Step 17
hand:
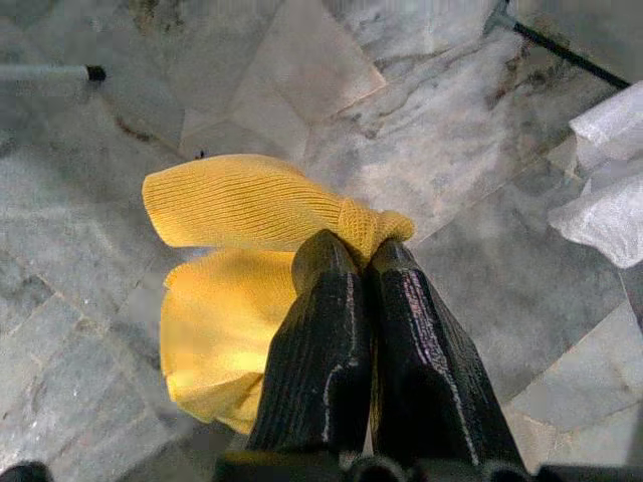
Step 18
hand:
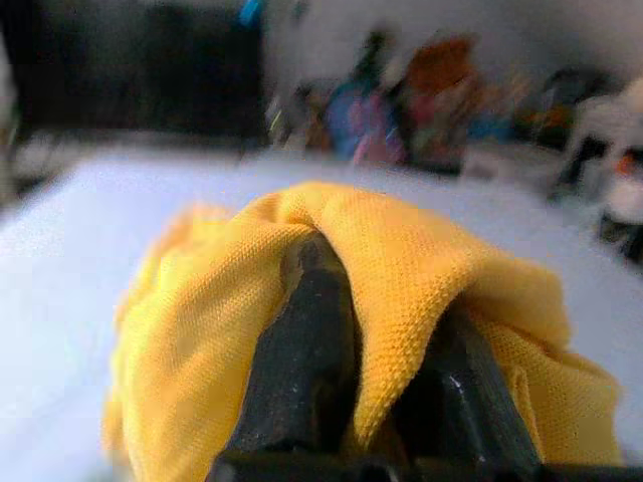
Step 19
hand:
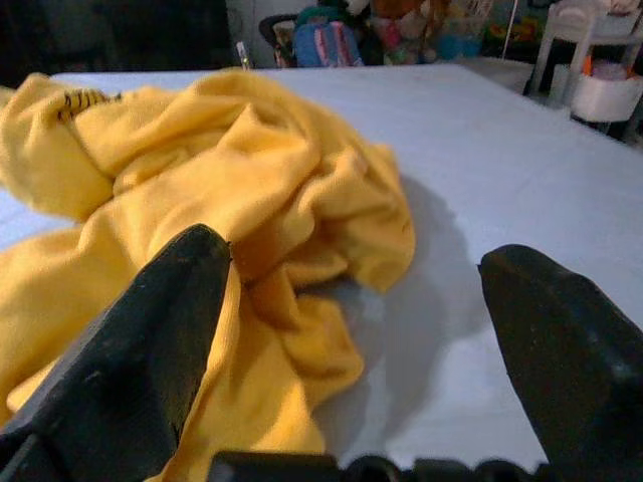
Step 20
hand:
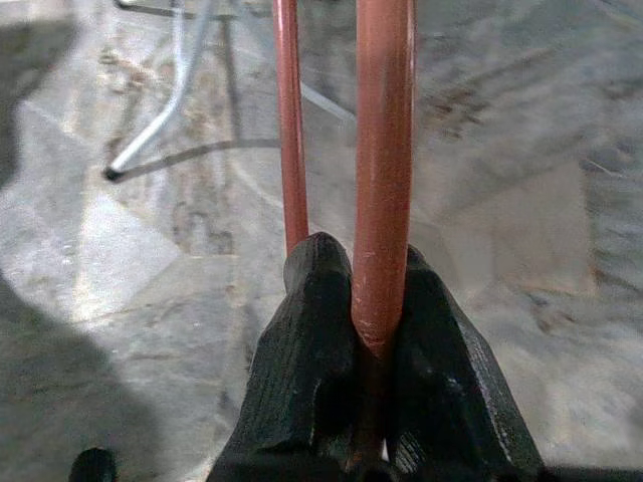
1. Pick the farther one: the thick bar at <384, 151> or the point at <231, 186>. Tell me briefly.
Farther: the point at <231, 186>
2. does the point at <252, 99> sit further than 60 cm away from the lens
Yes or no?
Yes
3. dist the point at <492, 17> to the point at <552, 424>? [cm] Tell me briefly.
I get 102.0 cm.
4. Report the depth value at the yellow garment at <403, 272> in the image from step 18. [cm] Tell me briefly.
Its depth is about 6.3 cm.
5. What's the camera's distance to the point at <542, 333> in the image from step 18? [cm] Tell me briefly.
The point at <542, 333> in the image from step 18 sits about 8.2 cm away.
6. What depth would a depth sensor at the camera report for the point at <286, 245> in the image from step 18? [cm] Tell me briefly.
Roughly 9.8 cm from the viewpoint.
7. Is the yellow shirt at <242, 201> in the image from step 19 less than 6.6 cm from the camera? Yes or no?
No
